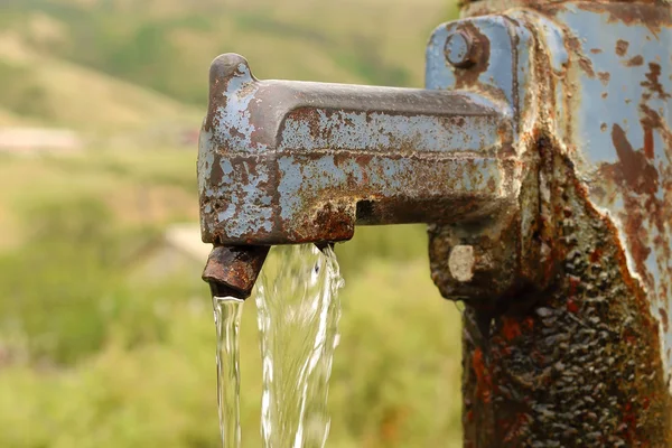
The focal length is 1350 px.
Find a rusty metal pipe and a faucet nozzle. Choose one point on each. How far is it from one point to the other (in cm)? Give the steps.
Rusty metal pipe: pixel (344, 157), depth ≈ 78.4 cm
Faucet nozzle: pixel (234, 269), depth ≈ 76.3 cm
Gap across the image ≈ 9.0 cm
Depth gap = 78.4 - 76.3 = 2.1 cm
Total distance = √(gap across the image² + depth gap²) = √(9.0² + 2.1²) = 9.2 cm
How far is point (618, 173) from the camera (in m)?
0.881
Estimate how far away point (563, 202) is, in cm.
88.2
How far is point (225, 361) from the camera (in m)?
0.816
